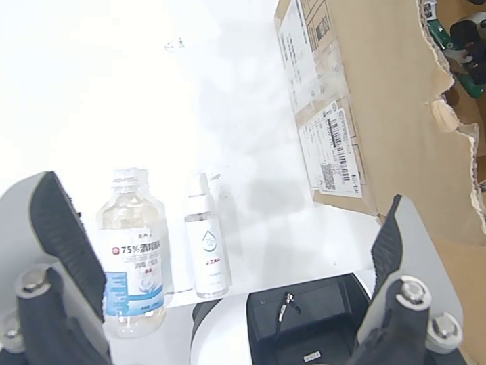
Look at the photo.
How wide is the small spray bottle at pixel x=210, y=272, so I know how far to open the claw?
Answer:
About 3.8 cm.
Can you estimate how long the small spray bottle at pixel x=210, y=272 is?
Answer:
About 14.4 cm.
